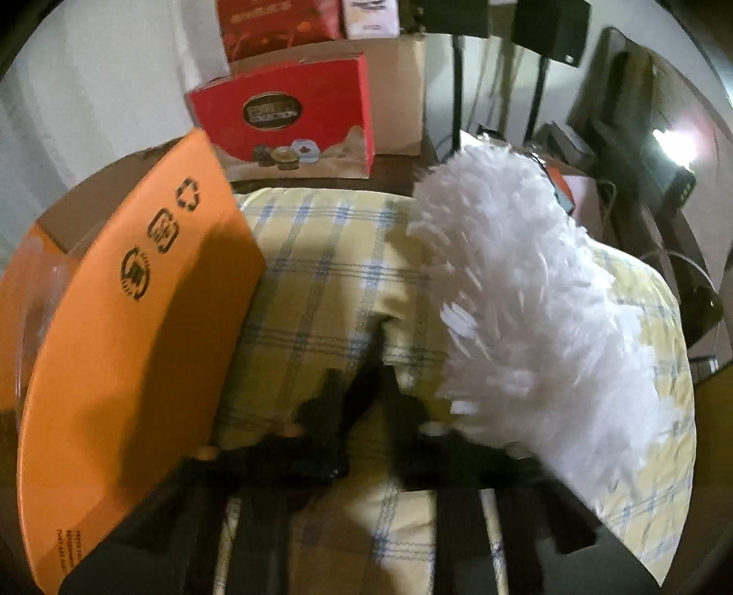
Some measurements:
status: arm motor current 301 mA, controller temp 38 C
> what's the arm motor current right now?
the arm motor current is 301 mA.
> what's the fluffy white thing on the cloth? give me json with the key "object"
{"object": "a bundle of white feathers, maybe a feather duster or boa"}
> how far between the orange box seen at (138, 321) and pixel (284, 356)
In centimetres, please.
Roughly 7.3 cm in a straight line.
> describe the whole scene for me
it's a dim indoor spot with a plaid cloth laid out under a dark, blurry gripper. an orange cardboard box with recycling-style symbols stands on the left, and a fluffy white feathery item lies on the right. behind them are red boxes, a pale curtain and a bright light off to the right.
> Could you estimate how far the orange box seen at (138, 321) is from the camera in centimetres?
Roughly 6.7 cm from the viewpoint.
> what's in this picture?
a robot gripper is over a yellow and blue plaid cloth, with an orange cardboard box on one side and a fluffy white feathery thing on the other.
